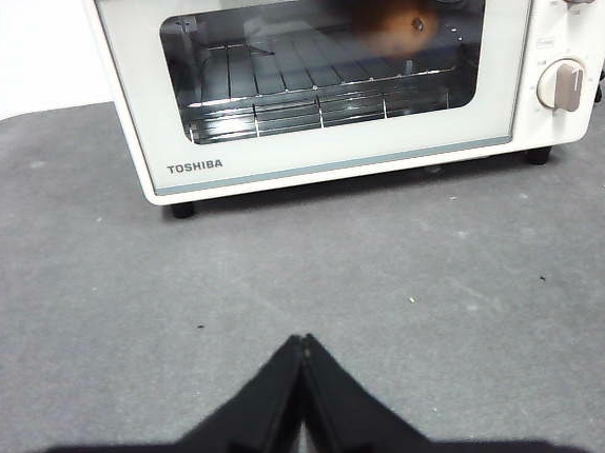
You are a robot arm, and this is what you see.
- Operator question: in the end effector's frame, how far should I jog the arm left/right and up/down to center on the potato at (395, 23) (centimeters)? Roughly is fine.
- Right 6 cm, up 10 cm.
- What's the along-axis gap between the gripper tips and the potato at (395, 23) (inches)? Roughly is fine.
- Approximately 10 in.
